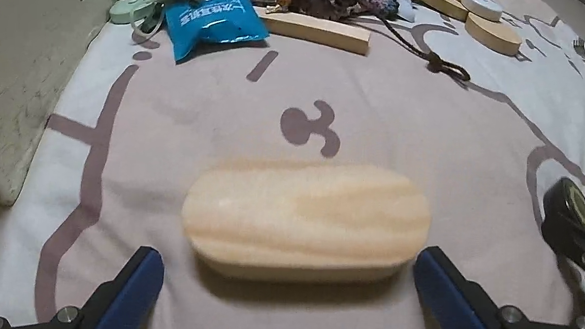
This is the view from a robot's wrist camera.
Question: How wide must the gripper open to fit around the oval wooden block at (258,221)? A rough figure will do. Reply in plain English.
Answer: Measured across, the oval wooden block at (258,221) comes to 4 centimeters.

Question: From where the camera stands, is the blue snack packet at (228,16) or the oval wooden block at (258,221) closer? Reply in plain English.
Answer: In the comparison between the blue snack packet at (228,16) and the oval wooden block at (258,221), the closer to the camera is the oval wooden block.

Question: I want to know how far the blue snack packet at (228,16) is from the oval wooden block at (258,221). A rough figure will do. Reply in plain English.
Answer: From the blue snack packet at (228,16) to the oval wooden block at (258,221) it is 15 centimeters.

